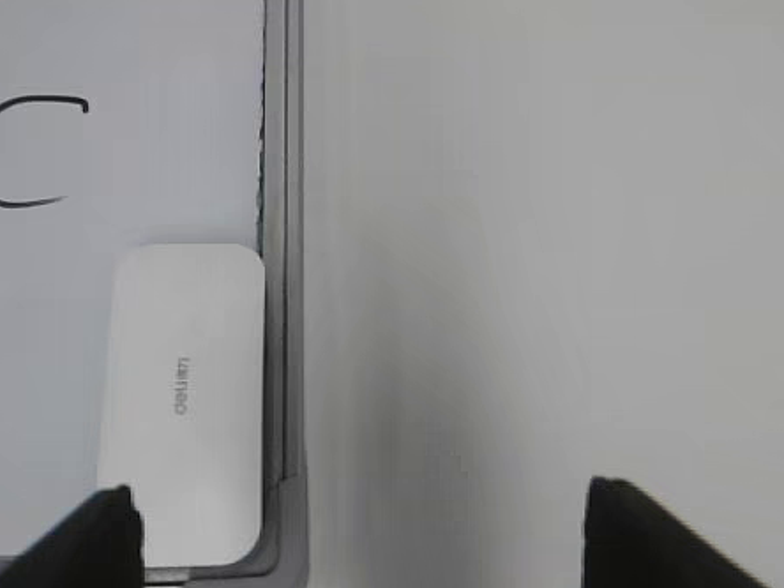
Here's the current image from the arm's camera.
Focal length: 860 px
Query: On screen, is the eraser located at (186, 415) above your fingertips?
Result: yes
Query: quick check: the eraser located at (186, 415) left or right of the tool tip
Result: left
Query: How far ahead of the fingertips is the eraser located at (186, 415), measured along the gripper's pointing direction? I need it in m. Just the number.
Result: 0.203
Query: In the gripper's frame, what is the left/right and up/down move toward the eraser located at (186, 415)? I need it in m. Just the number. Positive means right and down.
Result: -0.065, 0.087
